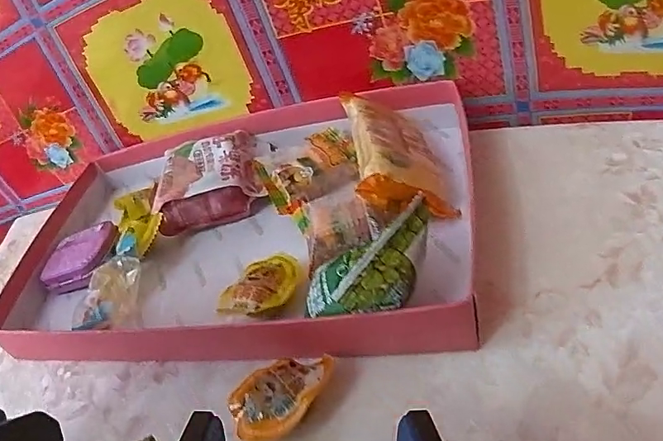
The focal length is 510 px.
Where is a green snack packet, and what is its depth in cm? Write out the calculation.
Pixel: (369, 277)
Edge pixels: (319, 316), (426, 238)
Apparent span = sqrt((426 - 319)**2 + (316 - 238)**2) = 132 px
Real span ~ 5.0 cm
Distance = focal length * real span / apparent span = 510 * 5.0 / 132 = 19.3 cm
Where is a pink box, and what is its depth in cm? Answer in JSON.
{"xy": [443, 322], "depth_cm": 18.0}
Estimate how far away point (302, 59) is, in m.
0.284
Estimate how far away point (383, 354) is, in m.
0.201
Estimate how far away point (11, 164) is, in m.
0.383
